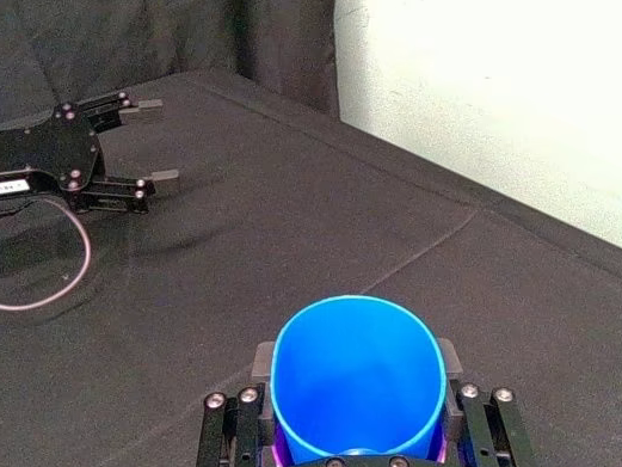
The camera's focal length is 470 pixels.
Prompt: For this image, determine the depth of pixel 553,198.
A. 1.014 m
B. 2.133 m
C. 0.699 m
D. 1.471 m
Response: C.

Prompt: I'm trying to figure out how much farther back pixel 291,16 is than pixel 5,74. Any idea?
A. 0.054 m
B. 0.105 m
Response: B.

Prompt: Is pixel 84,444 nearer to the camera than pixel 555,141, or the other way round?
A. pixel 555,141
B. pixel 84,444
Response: B.

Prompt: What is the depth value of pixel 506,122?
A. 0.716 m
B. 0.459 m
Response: A.

